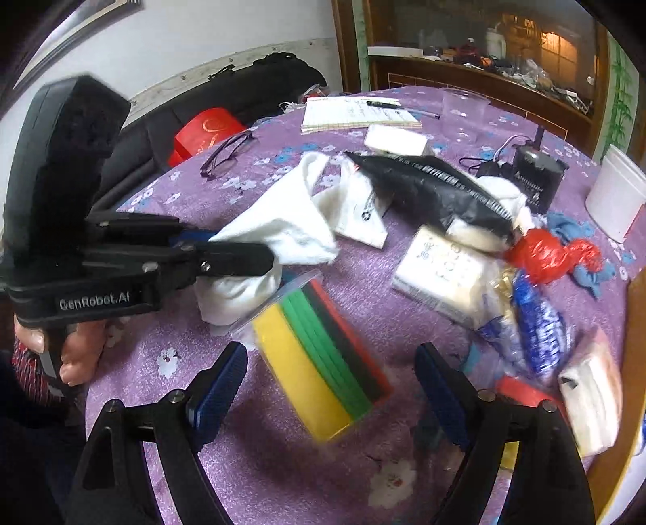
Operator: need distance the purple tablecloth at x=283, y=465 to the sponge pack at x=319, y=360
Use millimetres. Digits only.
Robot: 61
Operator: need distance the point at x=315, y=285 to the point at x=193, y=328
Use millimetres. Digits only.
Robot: 93
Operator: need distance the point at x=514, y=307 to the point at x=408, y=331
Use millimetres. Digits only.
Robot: 63
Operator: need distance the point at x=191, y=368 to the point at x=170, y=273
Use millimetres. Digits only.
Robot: 77
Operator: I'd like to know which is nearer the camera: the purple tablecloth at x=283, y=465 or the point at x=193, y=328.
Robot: purple tablecloth at x=283, y=465
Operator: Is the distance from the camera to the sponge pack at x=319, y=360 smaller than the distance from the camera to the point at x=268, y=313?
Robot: Yes.
